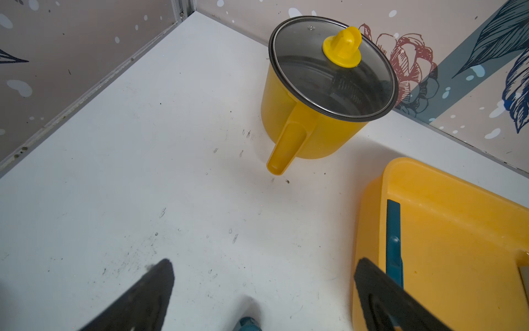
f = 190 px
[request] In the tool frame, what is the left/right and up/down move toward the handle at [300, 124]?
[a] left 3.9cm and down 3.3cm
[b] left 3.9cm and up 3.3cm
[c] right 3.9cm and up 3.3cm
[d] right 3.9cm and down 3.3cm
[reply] c
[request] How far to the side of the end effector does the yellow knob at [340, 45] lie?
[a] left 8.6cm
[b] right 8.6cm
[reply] b
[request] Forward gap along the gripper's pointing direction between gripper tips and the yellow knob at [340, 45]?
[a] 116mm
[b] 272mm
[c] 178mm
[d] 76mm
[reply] c
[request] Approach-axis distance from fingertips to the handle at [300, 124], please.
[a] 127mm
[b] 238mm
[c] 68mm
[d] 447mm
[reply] a
